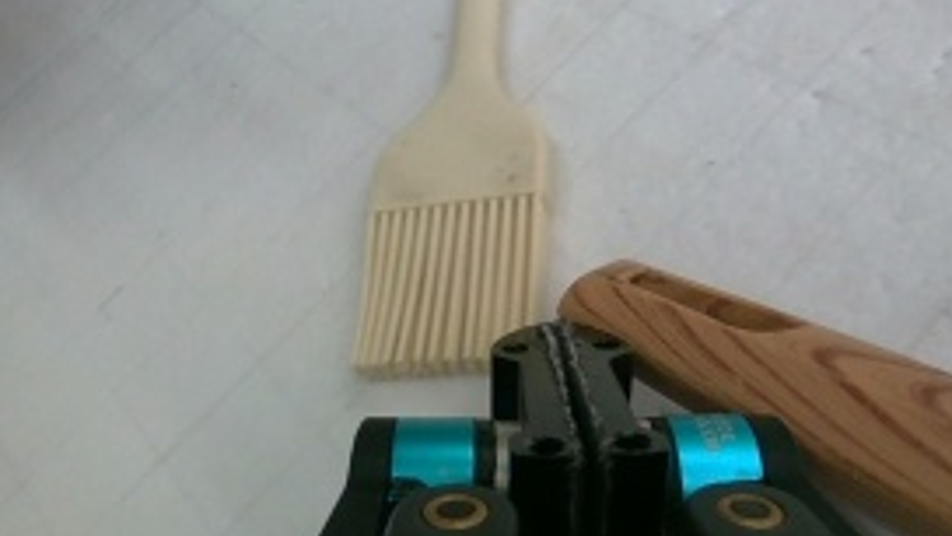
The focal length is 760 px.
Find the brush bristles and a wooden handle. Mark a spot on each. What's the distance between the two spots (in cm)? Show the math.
Brush bristles: pixel (460, 257), depth ≈ 12.0 cm
Wooden handle: pixel (929, 450), depth ≈ 8.7 cm
Difference in the image plane ≈ 6.1 cm
Depth difference = 12.0 - 8.7 = 3.3 cm
Distance = √(difference in the image plane² + depth difference²) = √(6.1² + 3.3²) = 6.9 cm
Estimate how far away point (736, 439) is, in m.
0.08
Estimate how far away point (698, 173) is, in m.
0.12
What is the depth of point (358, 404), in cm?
12.5
